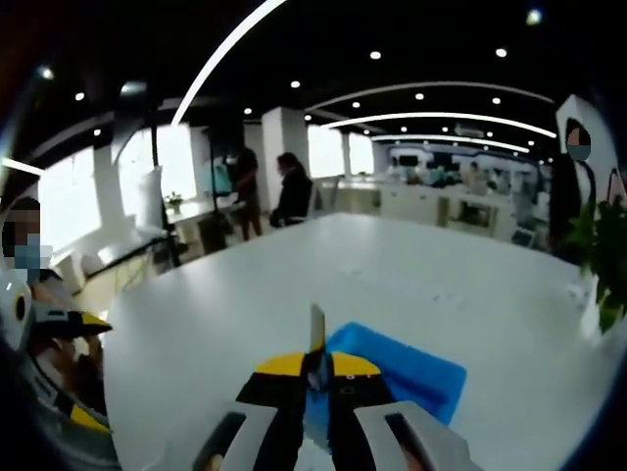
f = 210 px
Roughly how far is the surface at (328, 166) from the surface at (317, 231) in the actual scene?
About 436.8 cm, straight-line.
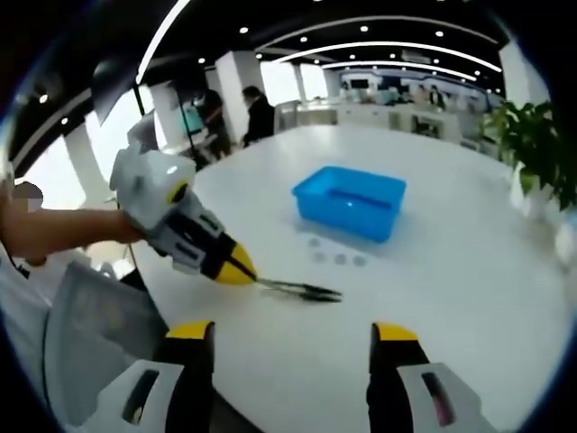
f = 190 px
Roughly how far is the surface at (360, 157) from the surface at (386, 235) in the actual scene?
About 38.1 cm, straight-line.
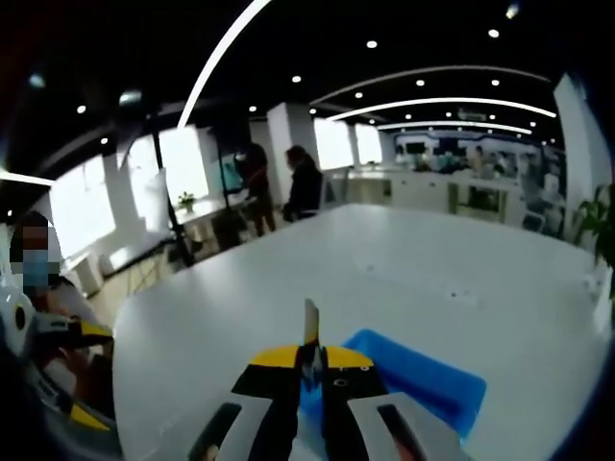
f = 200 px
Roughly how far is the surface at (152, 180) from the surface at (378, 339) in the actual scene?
About 82.2 cm, straight-line.
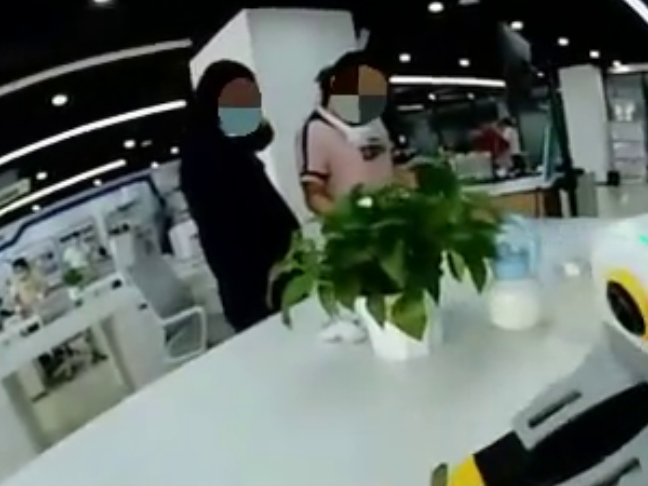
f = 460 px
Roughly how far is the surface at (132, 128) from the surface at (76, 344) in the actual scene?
About 251.5 cm, straight-line.
